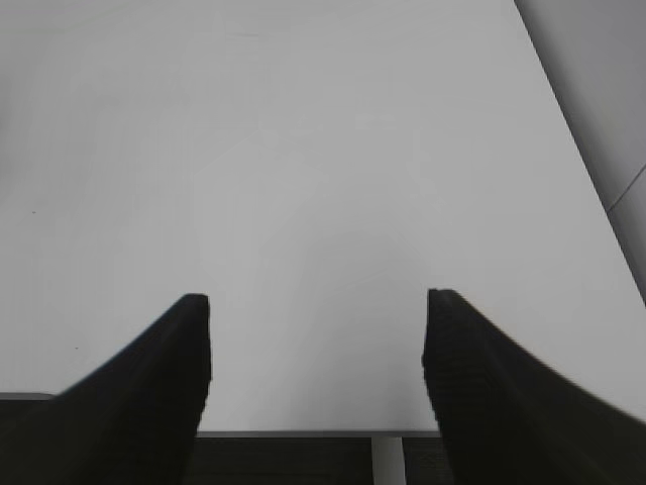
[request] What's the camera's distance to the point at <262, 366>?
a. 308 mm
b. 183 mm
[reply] a
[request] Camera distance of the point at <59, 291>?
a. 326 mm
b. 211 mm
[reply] a
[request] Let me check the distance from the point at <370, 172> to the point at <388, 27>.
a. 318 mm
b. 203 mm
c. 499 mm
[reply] b
